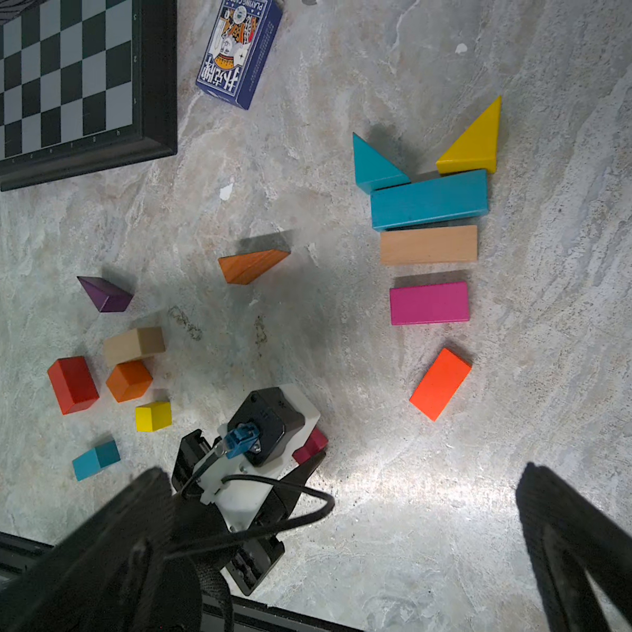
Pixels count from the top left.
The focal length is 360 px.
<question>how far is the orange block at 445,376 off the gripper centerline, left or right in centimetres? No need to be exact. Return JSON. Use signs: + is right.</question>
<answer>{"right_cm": 8}</answer>
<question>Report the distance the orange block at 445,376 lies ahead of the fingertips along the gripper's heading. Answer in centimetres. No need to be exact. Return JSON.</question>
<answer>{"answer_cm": 16}</answer>
